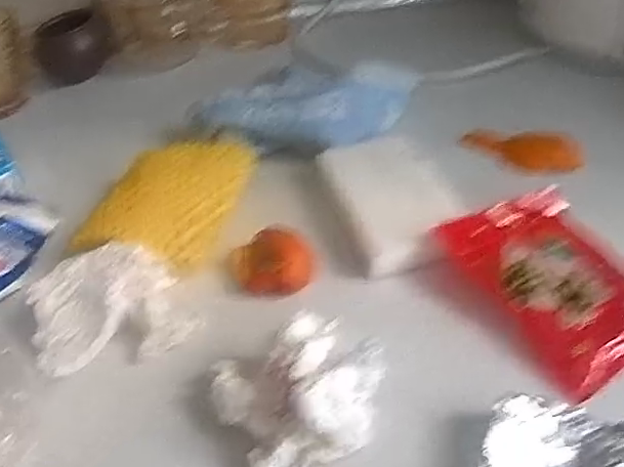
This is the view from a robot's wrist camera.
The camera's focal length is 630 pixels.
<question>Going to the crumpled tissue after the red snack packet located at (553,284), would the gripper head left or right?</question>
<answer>left</answer>
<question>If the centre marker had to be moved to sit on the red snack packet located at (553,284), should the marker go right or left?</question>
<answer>right</answer>
